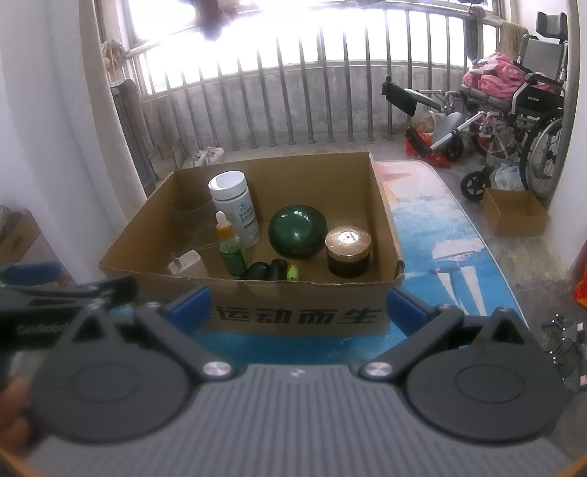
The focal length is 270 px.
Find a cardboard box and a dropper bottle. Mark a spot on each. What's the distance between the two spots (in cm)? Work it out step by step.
Cardboard box: at (325, 303), depth ~ 22.7 cm
Dropper bottle: at (229, 246), depth ~ 33.8 cm
Offset across the image ~ 11.7 cm
Depth offset = 33.8 - 22.7 = 11.1 cm
Distance = sqrt(offset across the image**2 + depth offset**2) = sqrt(11.7**2 + 11.1**2) = 16.1 cm
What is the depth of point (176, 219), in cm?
41.2
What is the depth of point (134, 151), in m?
1.394
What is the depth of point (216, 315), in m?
0.265
